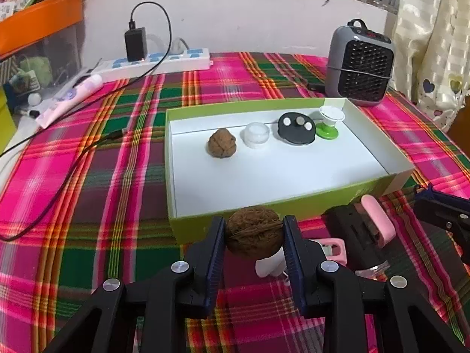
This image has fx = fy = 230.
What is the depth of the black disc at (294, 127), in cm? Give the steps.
Actual size ≈ 4.7 cm
Endpoints: (277, 127), (316, 129)
Size in pixels = sqrt((316 - 277)^2 + (129 - 127)^2) = 39 px
Distance from the camera = focal length * actual size / size in pixels = 230 * 4.7 / 39 = 27.7 cm
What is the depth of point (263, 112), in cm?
27.4
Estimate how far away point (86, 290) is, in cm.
12.3
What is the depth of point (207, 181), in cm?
21.4
